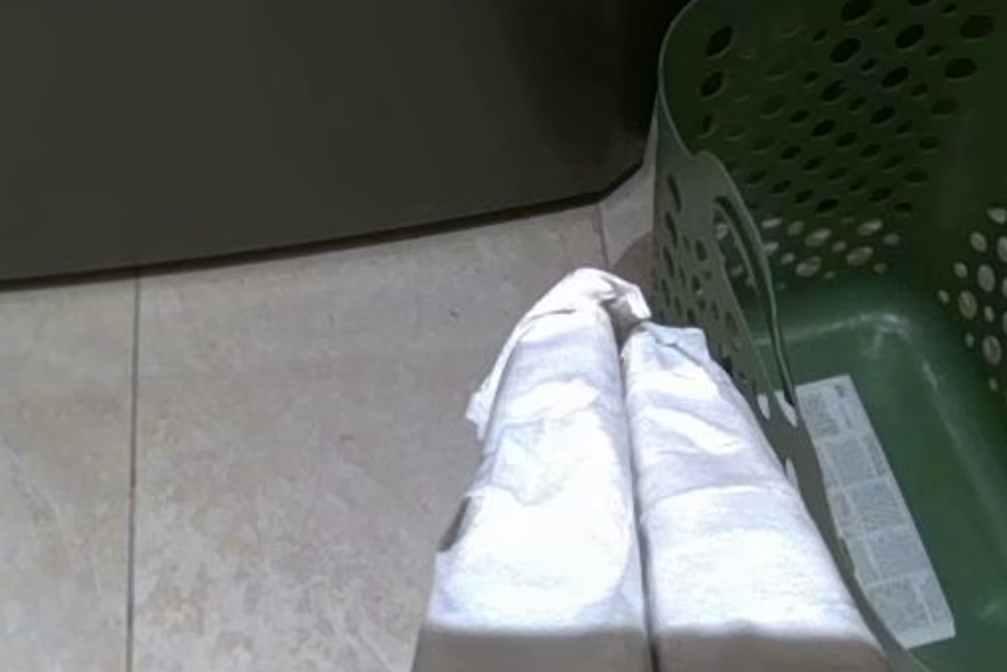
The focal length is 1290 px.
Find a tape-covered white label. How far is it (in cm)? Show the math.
Position in the image: (869, 512)
Edge pixels: (813, 383), (925, 642)
Span in pixels = √((925 - 813)² + (642 - 383)²) = 282 px
Actual span ≈ 18.9 cm
Distance from the camera = focal length · actual span / span in pixels = 1290 · 18.9 / 282 = 86.5 cm
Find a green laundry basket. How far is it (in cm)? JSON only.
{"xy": [994, 285], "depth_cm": 82.1}
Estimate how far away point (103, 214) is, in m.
0.84
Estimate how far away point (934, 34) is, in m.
0.71
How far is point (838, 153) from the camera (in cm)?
77.7
